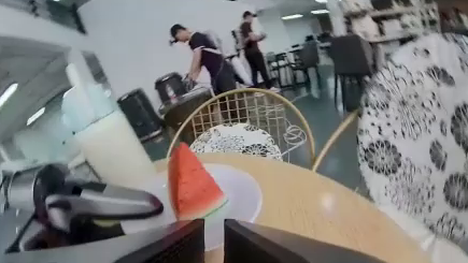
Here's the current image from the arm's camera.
- To pick up the watermelon slice located at (196, 194), how wide is it across? No need to be exact.
- 4 centimeters.
- What is the depth value of the watermelon slice located at (196, 194)? No need to be exact.
- 15 centimeters.
- Work out how long the watermelon slice located at (196, 194) is. No need to be exact.
- 6 centimeters.
